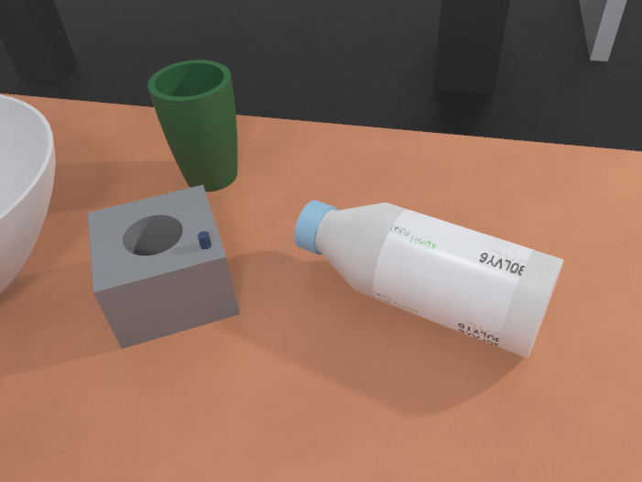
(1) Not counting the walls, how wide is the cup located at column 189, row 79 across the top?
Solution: Approximately 4.5 centimetres
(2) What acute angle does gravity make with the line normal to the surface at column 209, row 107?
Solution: Approximately 89°
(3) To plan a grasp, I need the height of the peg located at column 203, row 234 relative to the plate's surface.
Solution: Approximately 0.8 centimetres
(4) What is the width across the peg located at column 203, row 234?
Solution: Approximately 0.6 centimetres
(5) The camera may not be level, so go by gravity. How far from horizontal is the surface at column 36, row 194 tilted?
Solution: Approximately 76°
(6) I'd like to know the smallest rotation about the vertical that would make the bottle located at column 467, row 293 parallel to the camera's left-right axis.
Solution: Approximately 30°
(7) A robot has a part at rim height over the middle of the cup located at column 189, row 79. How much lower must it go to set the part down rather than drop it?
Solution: Approximately 7.4 centimetres
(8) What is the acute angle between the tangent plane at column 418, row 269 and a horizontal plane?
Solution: Approximately 49°
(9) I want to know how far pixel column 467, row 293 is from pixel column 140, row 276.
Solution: Approximately 16.4 centimetres
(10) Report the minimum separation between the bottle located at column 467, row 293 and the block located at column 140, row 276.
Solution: Approximately 4.2 centimetres
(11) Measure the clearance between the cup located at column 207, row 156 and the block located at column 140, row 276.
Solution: Approximately 4.8 centimetres
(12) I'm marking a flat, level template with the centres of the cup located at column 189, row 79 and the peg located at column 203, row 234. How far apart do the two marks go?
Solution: Approximately 12.7 centimetres
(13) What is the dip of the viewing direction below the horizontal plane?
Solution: Approximately 44°
